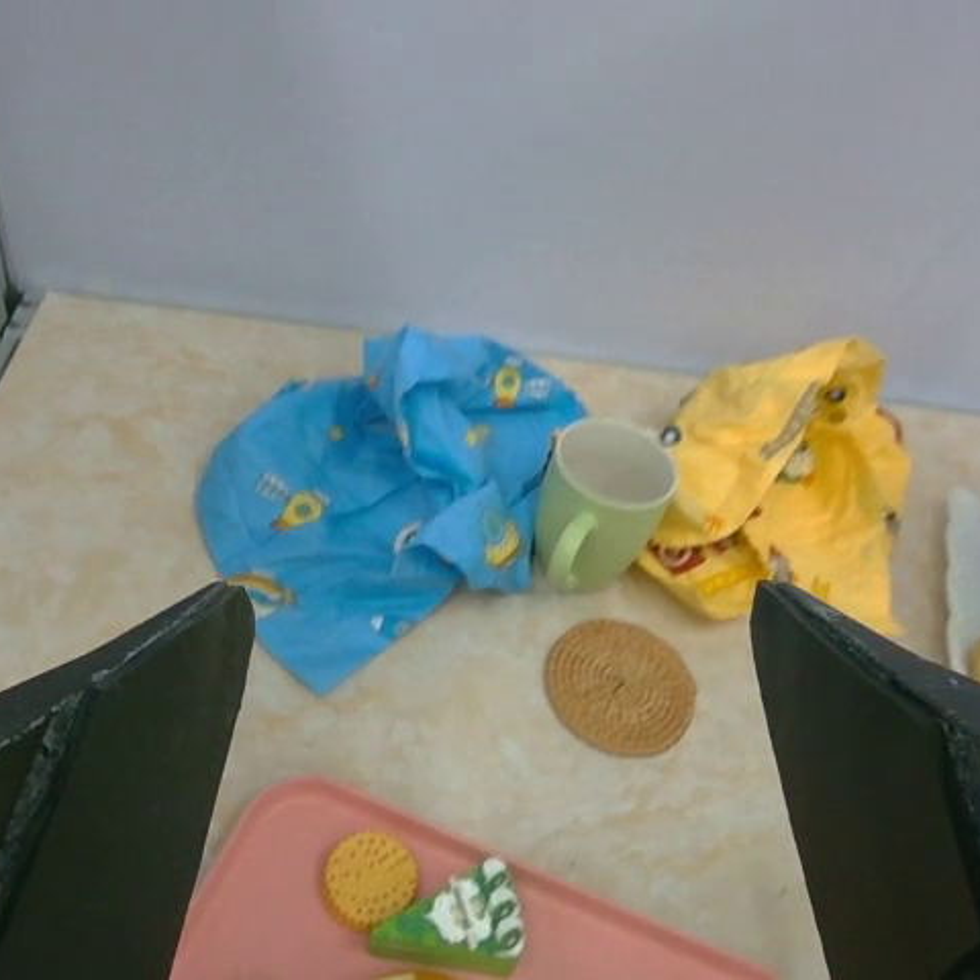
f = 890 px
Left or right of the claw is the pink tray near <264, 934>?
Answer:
left
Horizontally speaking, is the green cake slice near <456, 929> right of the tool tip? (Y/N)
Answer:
N
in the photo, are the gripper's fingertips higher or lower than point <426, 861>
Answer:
higher
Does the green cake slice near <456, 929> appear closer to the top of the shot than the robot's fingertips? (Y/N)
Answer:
N
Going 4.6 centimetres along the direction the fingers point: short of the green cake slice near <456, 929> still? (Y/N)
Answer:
N
